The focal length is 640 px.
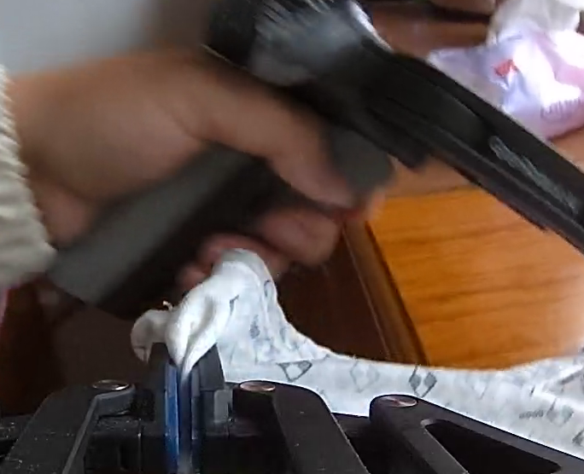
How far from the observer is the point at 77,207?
206 millimetres

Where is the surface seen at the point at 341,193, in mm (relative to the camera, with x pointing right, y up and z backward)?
(16, 14, -204)

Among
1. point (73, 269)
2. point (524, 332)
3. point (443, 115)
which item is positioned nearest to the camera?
point (443, 115)

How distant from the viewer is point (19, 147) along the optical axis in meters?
0.190

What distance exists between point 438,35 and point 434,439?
2.173 ft

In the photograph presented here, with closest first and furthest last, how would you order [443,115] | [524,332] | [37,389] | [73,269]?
[443,115], [73,269], [524,332], [37,389]

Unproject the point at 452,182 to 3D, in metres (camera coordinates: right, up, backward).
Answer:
(0.102, 0.033, -0.398)

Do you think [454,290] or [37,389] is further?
[37,389]

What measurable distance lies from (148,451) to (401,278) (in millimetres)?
247

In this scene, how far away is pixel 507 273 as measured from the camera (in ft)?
1.051

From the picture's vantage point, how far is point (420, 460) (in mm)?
71

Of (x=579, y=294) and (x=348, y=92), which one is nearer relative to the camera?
(x=348, y=92)

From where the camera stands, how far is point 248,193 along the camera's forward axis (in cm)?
20.4

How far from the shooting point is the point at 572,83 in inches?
16.60

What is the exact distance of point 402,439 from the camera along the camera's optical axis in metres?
0.076

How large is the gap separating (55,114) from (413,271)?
0.662ft

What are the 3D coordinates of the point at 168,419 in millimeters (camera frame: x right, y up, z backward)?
(-18, -27, -91)

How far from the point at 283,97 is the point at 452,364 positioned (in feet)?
0.478

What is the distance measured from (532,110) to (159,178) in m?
0.298

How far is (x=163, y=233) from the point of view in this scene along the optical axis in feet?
0.679

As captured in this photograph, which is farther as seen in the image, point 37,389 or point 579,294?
point 37,389

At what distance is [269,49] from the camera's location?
0.553ft

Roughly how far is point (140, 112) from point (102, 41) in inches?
62.92
